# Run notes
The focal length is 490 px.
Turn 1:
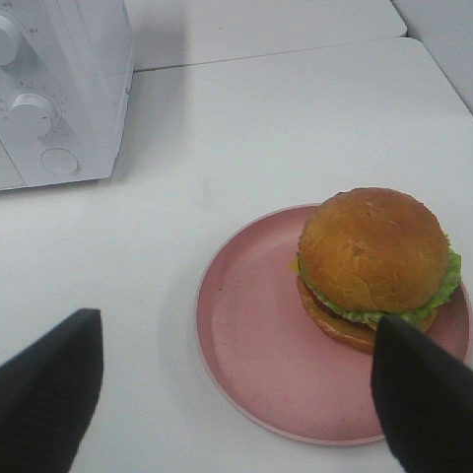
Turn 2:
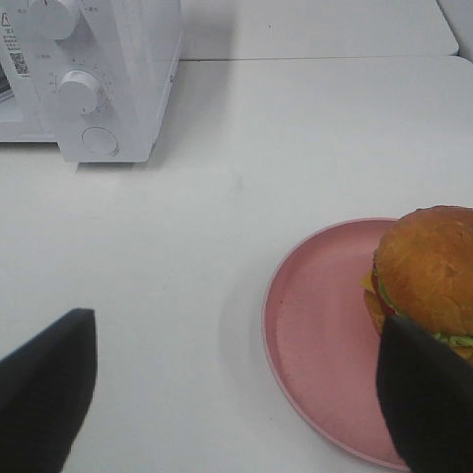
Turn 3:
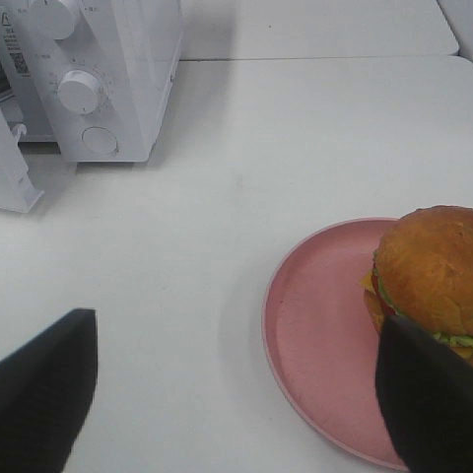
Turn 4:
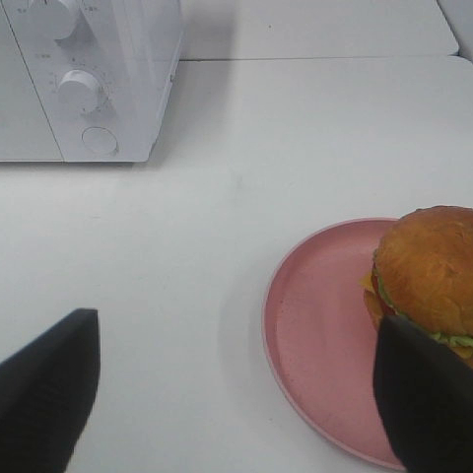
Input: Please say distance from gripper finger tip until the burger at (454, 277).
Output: The distance separating the burger at (454, 277) from the fingertips is 22.6 cm.
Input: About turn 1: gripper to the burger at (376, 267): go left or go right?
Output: To grasp the burger at (376, 267), the jaws have to slide right.
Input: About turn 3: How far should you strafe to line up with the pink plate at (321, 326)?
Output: The horizontal offset in the image from the tool tip to the pink plate at (321, 326) is 6.8 cm right.
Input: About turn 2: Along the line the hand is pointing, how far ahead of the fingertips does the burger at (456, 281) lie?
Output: The fingertips would come level with the burger at (456, 281) after a forward move of 16.6 cm.
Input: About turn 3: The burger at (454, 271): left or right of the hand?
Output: To bring the tool in line with the burger at (454, 271), nudge it right.
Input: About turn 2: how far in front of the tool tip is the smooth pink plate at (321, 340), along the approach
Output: The along-axis distance from the fingertips to the smooth pink plate at (321, 340) works out to 22.3 cm.
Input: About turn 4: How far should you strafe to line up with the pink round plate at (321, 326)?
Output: Relative to the jaws, the side-to-side position of the pink round plate at (321, 326) is 6.8 cm right.
